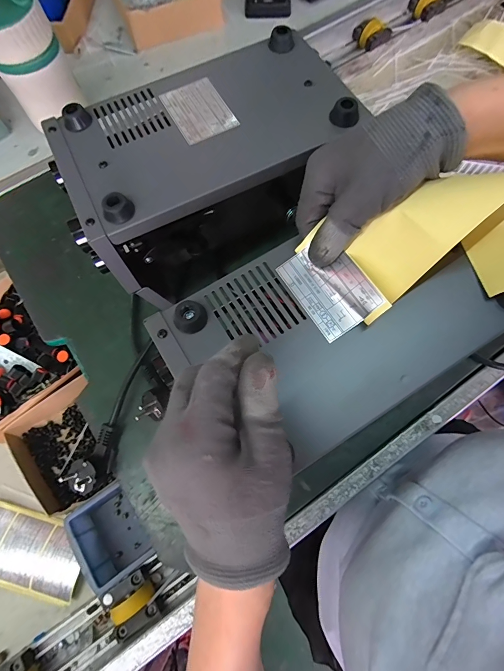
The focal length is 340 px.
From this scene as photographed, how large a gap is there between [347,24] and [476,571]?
875 millimetres

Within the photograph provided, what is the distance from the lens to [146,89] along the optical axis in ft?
1.101

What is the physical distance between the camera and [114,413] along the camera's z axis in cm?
39.4

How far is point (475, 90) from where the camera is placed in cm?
19.7

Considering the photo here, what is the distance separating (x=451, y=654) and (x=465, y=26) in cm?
107.3

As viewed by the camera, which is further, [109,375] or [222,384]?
[109,375]

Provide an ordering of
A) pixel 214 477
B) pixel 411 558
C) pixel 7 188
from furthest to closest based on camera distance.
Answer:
pixel 7 188
pixel 411 558
pixel 214 477

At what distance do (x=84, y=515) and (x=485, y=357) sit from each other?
53.8cm

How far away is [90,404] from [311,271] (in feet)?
1.014

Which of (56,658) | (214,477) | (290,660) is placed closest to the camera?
(214,477)

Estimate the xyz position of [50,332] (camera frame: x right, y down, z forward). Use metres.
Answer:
(-0.265, -0.003, 0.447)

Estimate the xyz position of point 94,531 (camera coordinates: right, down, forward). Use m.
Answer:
(-0.201, 0.250, 0.434)

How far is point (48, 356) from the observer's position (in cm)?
51.0

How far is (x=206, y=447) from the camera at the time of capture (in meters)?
0.161

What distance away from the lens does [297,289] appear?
0.269 m

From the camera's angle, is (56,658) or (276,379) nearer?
(276,379)

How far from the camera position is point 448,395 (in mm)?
413

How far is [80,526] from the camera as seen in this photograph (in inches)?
16.37

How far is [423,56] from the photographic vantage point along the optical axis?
2.370 ft

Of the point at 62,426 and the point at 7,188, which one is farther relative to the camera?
the point at 7,188

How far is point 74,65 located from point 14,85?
0.673ft

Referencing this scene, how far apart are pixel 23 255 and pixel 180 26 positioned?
1.664ft

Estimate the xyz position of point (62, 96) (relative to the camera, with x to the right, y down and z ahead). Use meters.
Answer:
(-0.279, -0.353, 0.501)
